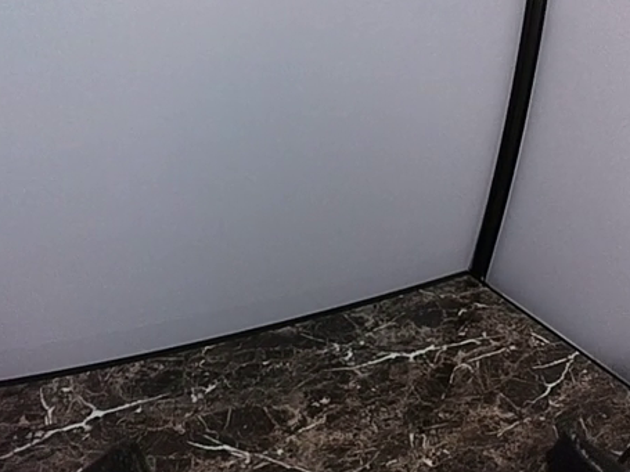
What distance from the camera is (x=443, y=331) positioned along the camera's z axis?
0.783 m

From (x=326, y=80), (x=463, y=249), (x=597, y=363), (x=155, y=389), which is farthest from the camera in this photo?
(x=463, y=249)

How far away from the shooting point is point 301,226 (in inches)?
29.33

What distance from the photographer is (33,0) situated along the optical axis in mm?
425

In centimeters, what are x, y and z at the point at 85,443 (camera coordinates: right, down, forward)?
(-28.7, 25.8, 50.7)

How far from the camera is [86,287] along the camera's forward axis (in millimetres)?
607

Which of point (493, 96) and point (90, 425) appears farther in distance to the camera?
point (493, 96)

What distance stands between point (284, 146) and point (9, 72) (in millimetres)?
386

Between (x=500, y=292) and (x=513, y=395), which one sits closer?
(x=513, y=395)

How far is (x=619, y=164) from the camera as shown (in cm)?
69.5

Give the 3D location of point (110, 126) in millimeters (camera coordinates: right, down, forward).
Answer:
(-252, -131, 536)

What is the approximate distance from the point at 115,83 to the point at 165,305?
1.078ft

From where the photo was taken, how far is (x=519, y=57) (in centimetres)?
81.6

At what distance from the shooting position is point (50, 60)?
46.5 centimetres

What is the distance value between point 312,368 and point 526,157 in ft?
1.923

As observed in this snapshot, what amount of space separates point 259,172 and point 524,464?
53.9cm

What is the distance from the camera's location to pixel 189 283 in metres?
0.686

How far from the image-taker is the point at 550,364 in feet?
2.326

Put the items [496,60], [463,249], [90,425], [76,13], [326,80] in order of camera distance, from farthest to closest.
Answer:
1. [463,249]
2. [496,60]
3. [326,80]
4. [90,425]
5. [76,13]

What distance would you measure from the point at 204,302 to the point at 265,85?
33.6 centimetres

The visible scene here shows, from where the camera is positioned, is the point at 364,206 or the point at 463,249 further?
the point at 463,249

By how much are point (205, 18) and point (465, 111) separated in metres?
0.499

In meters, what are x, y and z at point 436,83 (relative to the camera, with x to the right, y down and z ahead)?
(0.204, -0.256, 0.753)
